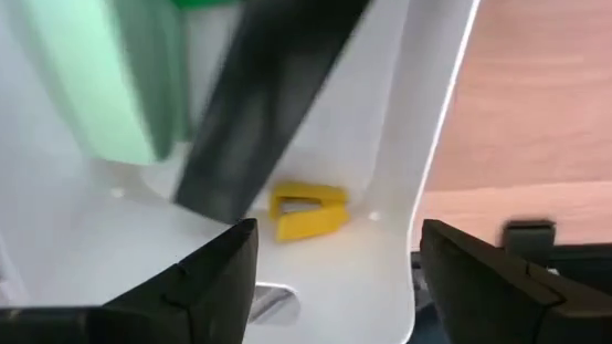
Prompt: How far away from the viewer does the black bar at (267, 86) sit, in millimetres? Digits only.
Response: 120

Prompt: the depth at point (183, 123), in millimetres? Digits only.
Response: 163

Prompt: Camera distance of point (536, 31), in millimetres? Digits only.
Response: 148

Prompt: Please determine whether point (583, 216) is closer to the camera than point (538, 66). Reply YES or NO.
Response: NO.

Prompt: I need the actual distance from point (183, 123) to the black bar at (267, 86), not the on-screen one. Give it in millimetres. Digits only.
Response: 61

